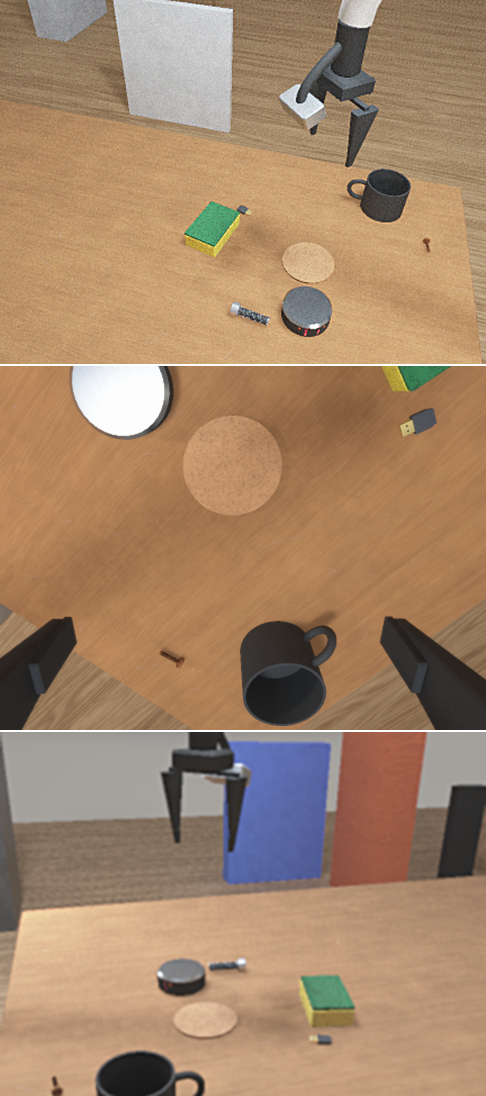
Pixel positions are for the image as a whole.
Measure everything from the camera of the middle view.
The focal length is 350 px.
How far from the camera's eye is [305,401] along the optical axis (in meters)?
0.338

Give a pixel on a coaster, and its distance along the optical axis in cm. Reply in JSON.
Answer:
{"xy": [232, 465], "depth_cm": 35.5}

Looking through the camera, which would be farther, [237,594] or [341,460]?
[237,594]

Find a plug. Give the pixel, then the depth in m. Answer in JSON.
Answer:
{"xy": [418, 423], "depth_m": 0.345}

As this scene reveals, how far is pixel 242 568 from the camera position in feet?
1.329

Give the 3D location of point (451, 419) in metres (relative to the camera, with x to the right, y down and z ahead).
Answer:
(0.204, -0.126, 0.352)

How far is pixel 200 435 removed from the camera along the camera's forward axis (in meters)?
0.341

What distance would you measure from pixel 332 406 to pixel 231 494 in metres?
0.129

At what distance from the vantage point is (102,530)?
1.243ft

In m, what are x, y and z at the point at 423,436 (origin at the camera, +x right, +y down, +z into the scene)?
(0.179, -0.110, 0.357)

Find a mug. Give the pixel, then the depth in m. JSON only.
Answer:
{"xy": [284, 684], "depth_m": 0.457}

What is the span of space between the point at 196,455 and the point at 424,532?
26.4cm

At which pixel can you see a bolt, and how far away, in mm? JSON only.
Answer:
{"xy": [173, 659], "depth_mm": 441}

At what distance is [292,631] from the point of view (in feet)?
1.388

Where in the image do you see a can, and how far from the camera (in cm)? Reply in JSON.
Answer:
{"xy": [122, 397], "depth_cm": 29.7}

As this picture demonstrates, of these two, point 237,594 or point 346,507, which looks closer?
point 346,507

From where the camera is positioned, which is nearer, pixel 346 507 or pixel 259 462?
pixel 259 462

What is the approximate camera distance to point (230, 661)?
1.504ft

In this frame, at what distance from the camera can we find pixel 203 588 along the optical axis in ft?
1.357

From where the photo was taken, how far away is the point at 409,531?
1.303 ft

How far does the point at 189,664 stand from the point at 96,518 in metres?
0.222

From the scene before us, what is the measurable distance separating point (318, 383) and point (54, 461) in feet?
0.884
